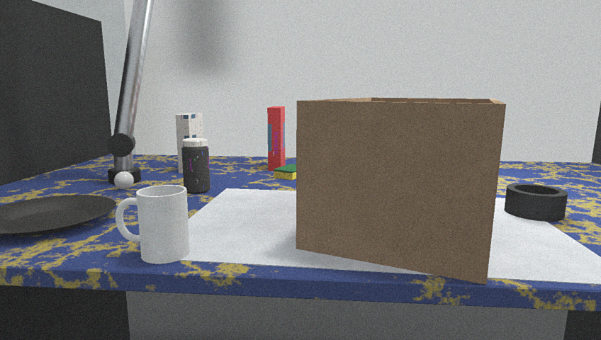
the box at (276, 137) range from camera (meters) = 1.138
camera range to the sponge at (285, 172) (meters) = 1.043
the mug at (159, 223) depth (from camera) (meters) = 0.522
